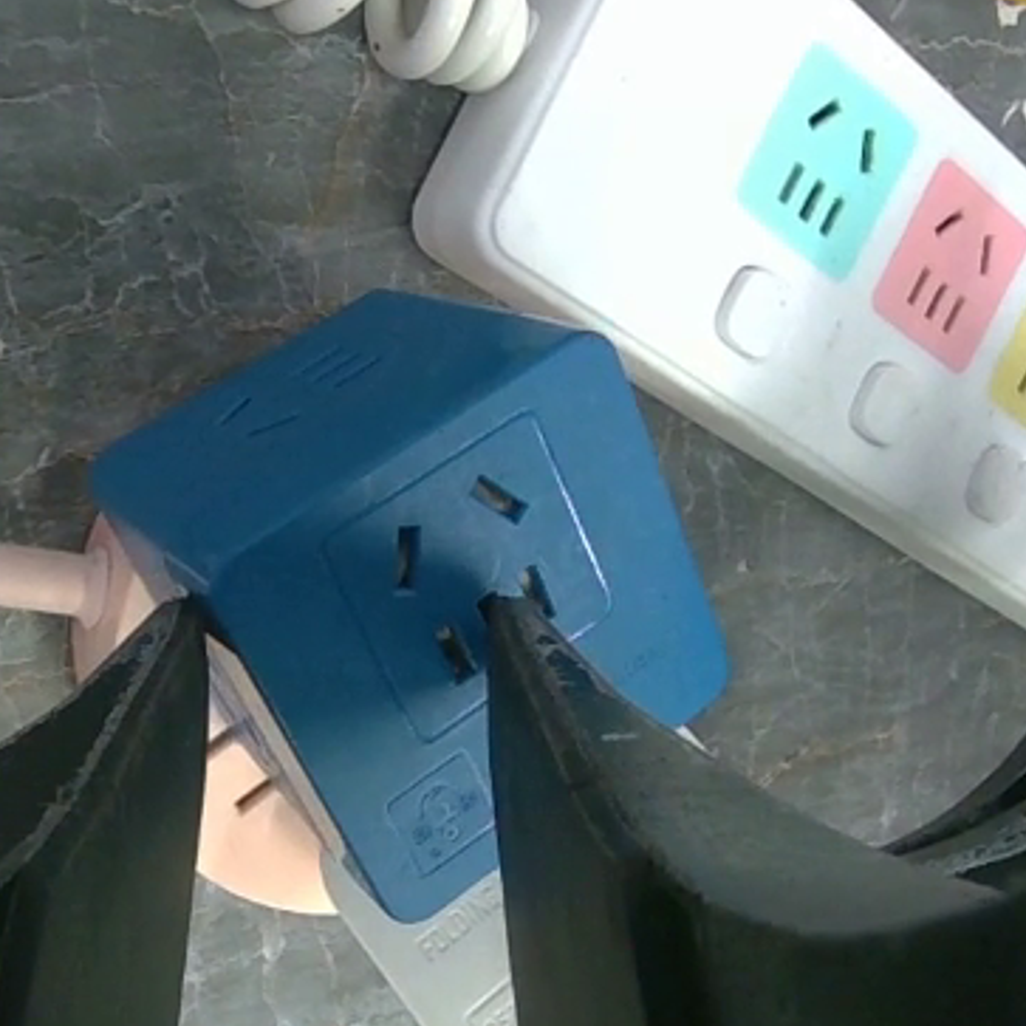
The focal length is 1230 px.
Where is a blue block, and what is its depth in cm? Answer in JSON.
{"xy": [405, 473], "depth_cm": 14.2}
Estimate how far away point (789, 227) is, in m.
0.229
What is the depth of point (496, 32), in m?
0.198
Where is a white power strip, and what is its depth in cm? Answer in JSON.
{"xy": [719, 185], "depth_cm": 22.0}
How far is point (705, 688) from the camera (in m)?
0.168
